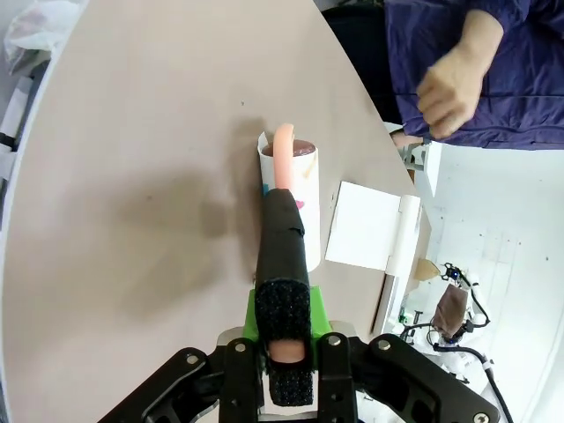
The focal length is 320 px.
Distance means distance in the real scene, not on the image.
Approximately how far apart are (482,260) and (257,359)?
12.990 ft

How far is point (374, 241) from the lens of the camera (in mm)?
401

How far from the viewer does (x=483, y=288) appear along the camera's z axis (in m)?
3.249

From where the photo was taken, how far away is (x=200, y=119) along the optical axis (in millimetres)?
185

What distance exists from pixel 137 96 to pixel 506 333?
4.162m

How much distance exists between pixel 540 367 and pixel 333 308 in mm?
4057

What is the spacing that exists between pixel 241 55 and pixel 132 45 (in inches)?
3.48

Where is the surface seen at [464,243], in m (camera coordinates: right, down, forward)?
(2.120, 0.190, 3.418)

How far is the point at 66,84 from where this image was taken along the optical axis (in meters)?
0.109

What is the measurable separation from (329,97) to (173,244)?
0.776ft

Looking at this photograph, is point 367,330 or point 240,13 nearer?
point 240,13

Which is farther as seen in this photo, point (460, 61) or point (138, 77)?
point (460, 61)

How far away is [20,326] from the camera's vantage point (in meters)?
0.107

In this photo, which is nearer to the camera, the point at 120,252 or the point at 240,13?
the point at 120,252

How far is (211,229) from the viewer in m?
0.214

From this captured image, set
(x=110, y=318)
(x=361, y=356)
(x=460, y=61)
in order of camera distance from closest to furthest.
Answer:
(x=361, y=356) < (x=110, y=318) < (x=460, y=61)

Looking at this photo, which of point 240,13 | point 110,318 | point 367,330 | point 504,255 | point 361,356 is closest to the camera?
point 361,356

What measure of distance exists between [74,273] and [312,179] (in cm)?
17.9

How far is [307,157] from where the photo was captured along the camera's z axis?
0.234 meters

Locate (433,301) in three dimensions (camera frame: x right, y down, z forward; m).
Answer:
(1.663, 0.848, 3.329)

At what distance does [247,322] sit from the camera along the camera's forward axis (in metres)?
0.123

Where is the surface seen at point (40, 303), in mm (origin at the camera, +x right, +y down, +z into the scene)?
(-118, 36, 116)

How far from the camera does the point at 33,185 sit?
0.107 metres
